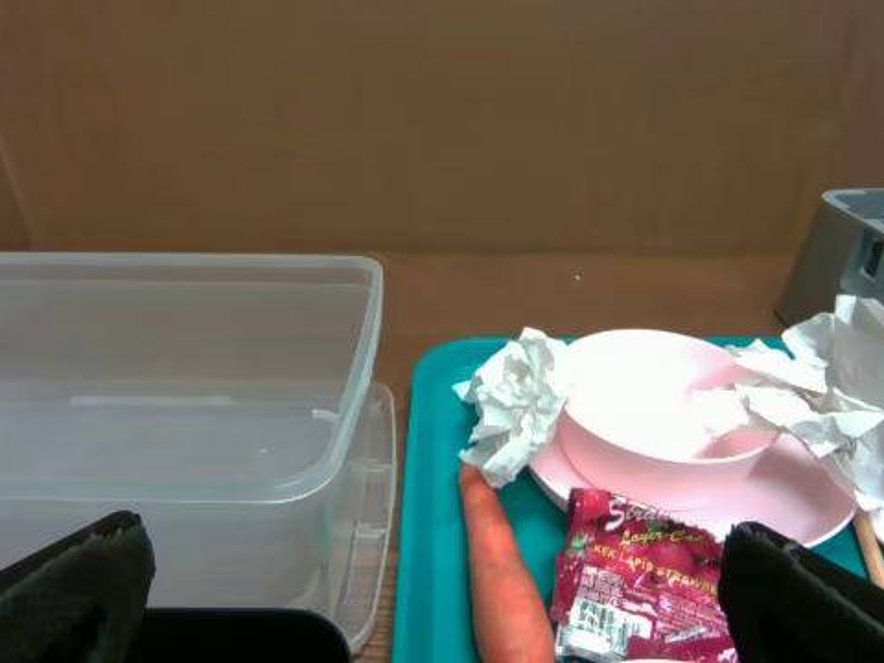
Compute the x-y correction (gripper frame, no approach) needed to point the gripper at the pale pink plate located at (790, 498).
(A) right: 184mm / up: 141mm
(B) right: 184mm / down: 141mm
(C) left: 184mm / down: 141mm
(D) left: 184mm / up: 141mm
B
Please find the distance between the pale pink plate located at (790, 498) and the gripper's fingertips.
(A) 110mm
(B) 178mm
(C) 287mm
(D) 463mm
C
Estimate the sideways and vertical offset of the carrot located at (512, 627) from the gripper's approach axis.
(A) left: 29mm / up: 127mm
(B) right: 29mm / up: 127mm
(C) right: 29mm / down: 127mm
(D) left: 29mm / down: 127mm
C
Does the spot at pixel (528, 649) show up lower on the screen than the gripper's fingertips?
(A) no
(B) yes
B
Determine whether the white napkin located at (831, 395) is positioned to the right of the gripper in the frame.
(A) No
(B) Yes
B
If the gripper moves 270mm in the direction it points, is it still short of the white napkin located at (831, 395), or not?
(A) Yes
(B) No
B
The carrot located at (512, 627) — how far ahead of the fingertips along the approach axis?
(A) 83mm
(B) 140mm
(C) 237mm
A
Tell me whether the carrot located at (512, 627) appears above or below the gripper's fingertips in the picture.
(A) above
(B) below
B
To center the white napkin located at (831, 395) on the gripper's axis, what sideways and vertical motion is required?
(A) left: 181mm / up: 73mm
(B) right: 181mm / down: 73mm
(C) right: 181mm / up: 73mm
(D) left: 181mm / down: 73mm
B
